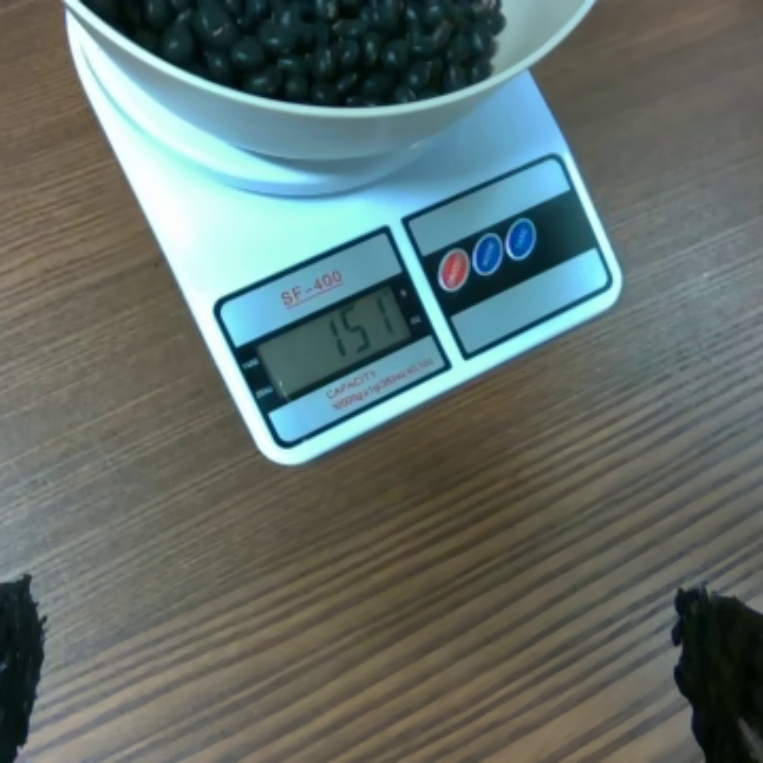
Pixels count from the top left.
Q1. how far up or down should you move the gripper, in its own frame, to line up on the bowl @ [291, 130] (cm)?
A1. 5.4 centimeters up

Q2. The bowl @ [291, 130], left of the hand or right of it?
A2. Left

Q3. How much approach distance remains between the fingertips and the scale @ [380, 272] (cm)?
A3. Around 16.5 centimeters

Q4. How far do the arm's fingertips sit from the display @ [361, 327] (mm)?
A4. Around 156 millimeters

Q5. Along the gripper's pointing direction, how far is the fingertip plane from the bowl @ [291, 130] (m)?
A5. Around 0.108 meters

